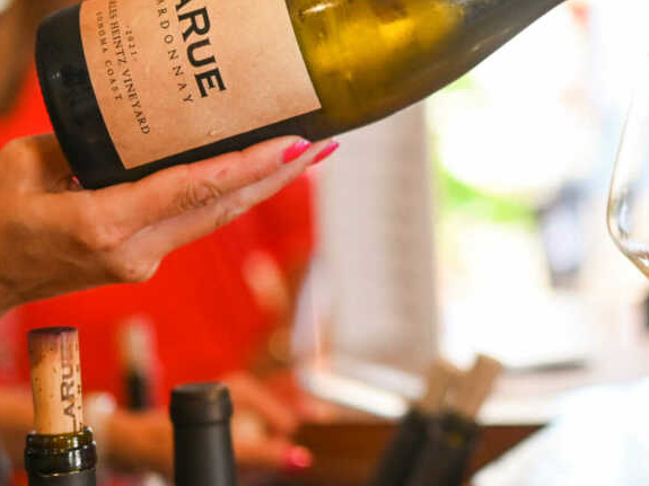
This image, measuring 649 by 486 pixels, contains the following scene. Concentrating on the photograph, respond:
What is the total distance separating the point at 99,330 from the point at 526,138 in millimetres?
4139

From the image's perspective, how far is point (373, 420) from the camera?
1363mm

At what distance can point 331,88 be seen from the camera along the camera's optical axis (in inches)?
31.0

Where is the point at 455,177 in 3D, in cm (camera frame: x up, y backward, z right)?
(29, -659, 59)

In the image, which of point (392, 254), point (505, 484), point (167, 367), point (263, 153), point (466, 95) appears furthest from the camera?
point (466, 95)

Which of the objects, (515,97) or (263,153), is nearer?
(263,153)

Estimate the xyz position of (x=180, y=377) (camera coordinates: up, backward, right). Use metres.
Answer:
(-0.20, -2.26, -0.22)

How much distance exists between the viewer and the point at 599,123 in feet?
18.3

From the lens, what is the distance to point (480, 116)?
6371 mm

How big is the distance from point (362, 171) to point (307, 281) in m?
0.66

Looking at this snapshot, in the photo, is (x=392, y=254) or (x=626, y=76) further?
(x=626, y=76)

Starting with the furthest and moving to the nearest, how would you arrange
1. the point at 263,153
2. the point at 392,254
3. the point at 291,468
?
the point at 392,254, the point at 291,468, the point at 263,153

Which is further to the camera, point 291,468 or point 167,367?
point 167,367

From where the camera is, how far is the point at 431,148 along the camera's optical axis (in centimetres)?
155

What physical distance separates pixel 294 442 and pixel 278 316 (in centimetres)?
93

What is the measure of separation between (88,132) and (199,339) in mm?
1629

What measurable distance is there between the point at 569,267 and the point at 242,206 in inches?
178

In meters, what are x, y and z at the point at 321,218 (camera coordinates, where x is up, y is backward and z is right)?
(0.03, -1.60, 0.00)

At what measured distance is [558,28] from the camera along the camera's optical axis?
5777 millimetres

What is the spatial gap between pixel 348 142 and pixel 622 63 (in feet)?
13.5

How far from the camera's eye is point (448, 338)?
1755 mm

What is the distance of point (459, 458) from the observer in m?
0.96

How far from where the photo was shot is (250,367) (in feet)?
6.78
